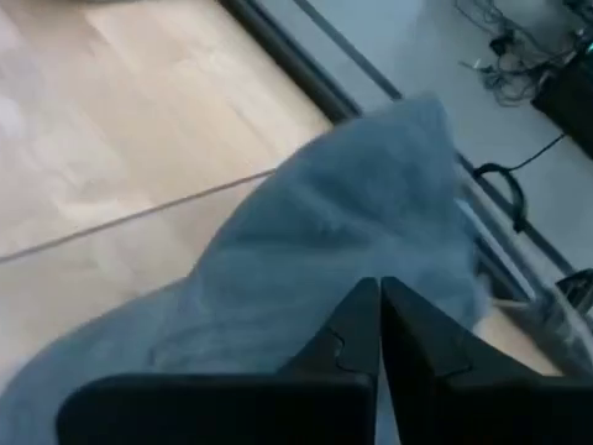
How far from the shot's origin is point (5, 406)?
0.645ft

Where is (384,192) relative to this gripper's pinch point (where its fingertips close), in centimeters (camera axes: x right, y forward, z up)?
(1.1, 3.8, 3.0)

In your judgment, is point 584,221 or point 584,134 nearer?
point 584,221

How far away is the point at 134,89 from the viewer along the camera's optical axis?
0.308 metres

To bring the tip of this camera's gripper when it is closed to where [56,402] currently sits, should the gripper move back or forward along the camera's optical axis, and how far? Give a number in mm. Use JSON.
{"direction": "forward", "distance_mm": 92}

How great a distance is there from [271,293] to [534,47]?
9.280 ft

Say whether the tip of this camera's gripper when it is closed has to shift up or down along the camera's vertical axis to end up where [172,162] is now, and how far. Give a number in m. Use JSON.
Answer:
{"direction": "up", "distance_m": 0.061}

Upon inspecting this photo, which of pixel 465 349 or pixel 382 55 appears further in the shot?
pixel 382 55

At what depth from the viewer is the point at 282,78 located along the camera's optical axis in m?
0.350

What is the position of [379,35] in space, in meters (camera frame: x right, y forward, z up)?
(0.423, 1.973, 0.945)

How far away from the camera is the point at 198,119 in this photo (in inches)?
12.12

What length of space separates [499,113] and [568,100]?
0.402 meters

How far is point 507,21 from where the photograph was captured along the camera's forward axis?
2.329m

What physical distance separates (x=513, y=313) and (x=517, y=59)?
2443 millimetres

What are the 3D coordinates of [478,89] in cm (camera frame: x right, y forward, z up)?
(93.8, 195.9, 68.5)

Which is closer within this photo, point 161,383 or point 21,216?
point 161,383

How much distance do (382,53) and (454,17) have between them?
724 millimetres

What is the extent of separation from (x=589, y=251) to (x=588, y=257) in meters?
0.038

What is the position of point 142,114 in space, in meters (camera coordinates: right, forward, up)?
(-0.110, 0.299, 0.078)

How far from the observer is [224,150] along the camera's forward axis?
0.300 metres

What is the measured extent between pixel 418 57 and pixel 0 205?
2.062 metres

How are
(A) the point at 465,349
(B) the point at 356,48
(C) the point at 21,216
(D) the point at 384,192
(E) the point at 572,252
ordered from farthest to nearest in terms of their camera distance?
(B) the point at 356,48 → (E) the point at 572,252 → (C) the point at 21,216 → (D) the point at 384,192 → (A) the point at 465,349

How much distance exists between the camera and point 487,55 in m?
2.146

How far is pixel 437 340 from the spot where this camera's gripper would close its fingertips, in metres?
0.042

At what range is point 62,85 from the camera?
0.295 metres

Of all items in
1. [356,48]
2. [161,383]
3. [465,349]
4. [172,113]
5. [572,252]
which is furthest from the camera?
[356,48]

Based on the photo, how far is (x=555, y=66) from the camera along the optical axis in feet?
6.832
